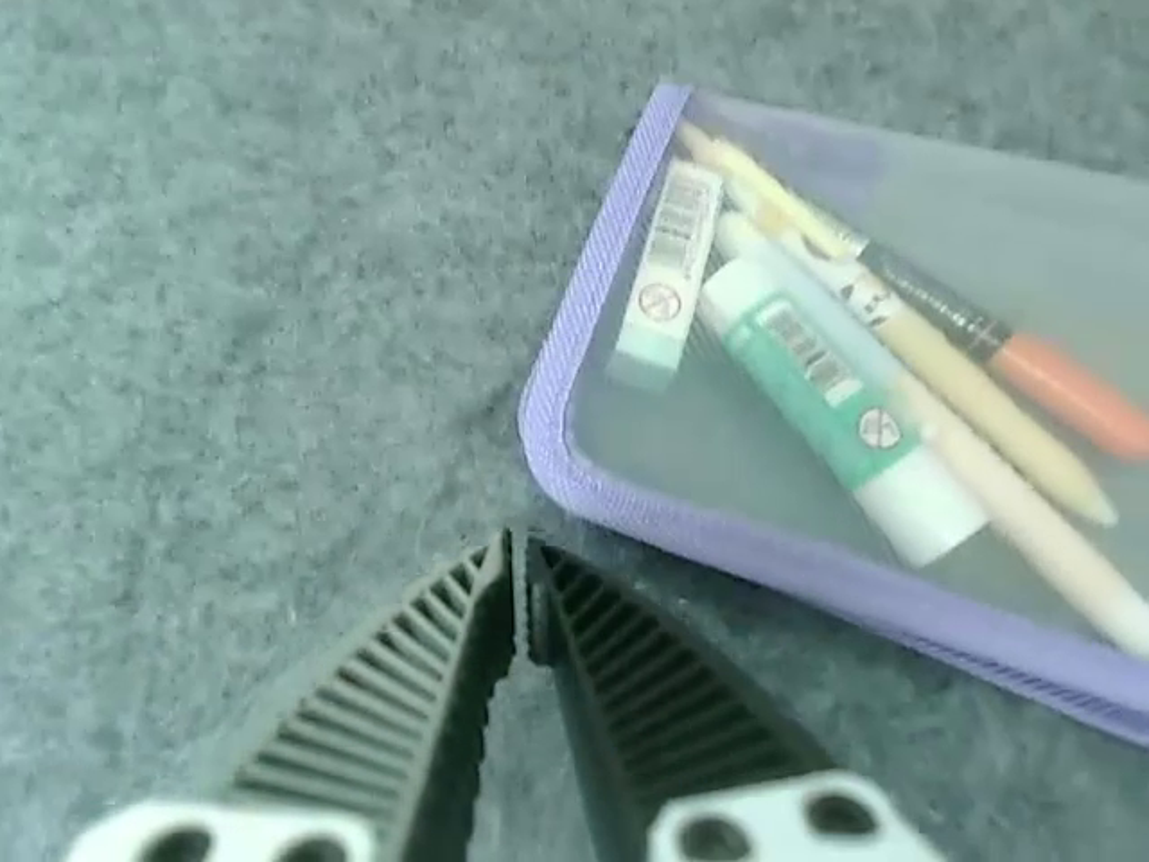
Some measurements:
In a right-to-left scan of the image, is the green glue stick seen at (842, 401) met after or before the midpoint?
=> Before
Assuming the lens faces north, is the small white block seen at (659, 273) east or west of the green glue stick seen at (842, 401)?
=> West
